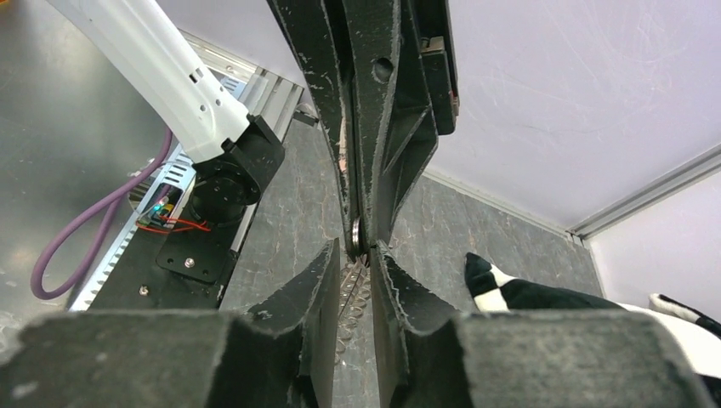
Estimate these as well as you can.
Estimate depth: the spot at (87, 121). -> 0.46 m
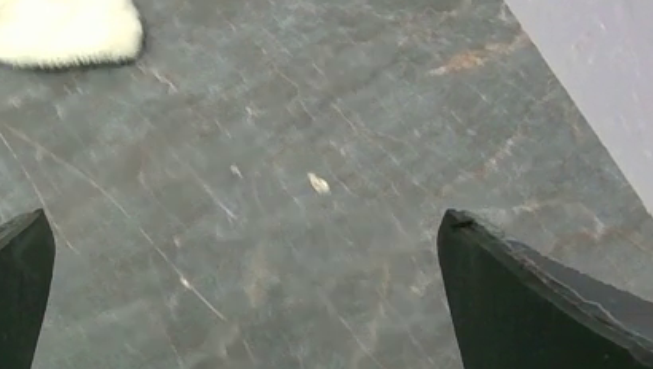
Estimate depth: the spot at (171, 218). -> 0.26 m
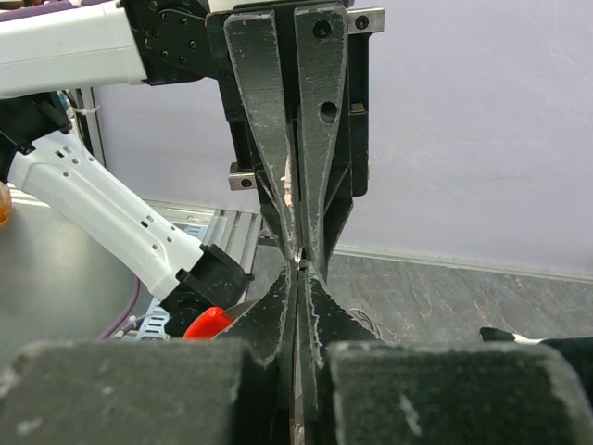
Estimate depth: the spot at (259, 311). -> 0.10 m
